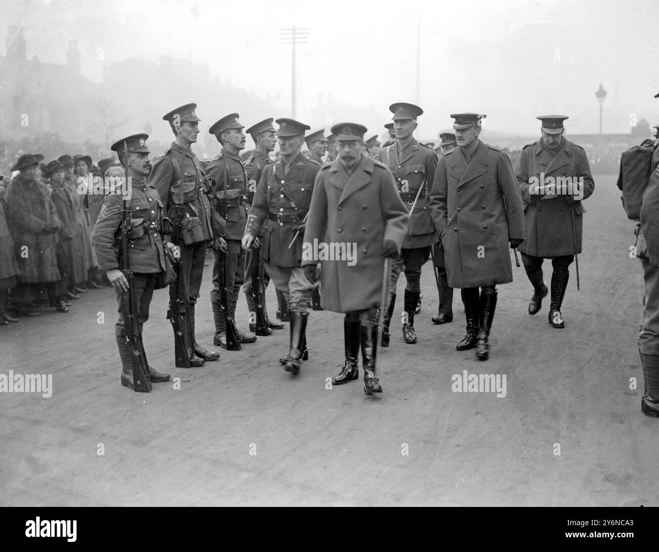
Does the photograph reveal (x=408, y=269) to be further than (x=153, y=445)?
Yes

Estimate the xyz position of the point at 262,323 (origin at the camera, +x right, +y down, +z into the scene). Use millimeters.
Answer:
(-775, 553, 8547)

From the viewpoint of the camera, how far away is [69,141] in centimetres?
2025

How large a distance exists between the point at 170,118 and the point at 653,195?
463 cm

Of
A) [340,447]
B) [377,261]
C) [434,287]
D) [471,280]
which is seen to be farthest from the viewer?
[434,287]

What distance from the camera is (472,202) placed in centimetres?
735

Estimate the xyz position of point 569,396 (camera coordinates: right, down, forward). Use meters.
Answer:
(1.95, 0.98, 6.01)

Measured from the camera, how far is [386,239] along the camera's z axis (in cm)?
608

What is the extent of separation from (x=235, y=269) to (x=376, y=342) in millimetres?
2669

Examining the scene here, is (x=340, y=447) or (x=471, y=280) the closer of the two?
(x=340, y=447)

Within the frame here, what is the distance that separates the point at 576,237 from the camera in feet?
28.2

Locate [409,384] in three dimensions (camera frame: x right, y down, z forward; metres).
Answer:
(0.70, 0.95, 6.45)

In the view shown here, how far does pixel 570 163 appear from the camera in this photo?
858 centimetres

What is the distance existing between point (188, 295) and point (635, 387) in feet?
13.8

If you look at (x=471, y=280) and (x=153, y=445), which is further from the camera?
(x=471, y=280)

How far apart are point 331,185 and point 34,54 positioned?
13642mm

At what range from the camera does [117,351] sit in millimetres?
7762

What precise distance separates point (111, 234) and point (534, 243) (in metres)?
4.89

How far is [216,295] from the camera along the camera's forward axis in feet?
26.3

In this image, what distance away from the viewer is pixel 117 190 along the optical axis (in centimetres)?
628

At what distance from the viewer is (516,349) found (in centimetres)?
759

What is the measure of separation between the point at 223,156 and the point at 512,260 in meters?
8.42

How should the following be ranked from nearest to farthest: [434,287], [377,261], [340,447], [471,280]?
[340,447]
[377,261]
[471,280]
[434,287]
